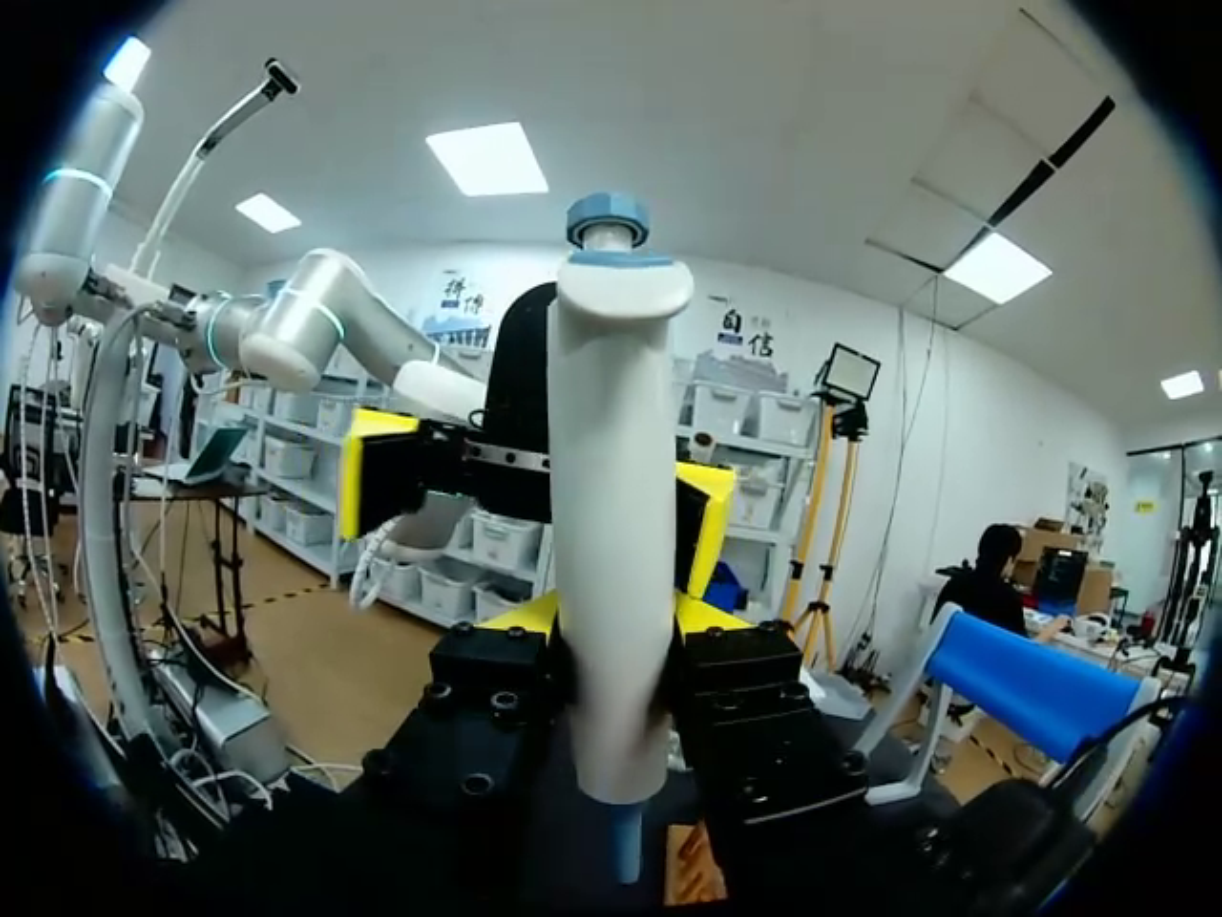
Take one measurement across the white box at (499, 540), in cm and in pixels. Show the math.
True size ≈ 31.8 cm
Edges: (473, 535), (537, 549)
Size in the image = √((537 − 473)² + (549 − 535)²) = 66 px
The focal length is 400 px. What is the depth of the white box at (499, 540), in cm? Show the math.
Depth = focal length × true size ÷ size in the image = 400 × 31.8 ÷ 66 = 192.7 cm
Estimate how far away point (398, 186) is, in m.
2.004
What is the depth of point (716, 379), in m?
2.379
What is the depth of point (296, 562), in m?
2.085
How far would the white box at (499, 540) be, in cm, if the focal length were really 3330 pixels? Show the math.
Depth = focal length × true size ÷ size in the image = 3330 × 31.8 ÷ 66 = 1604.5 cm
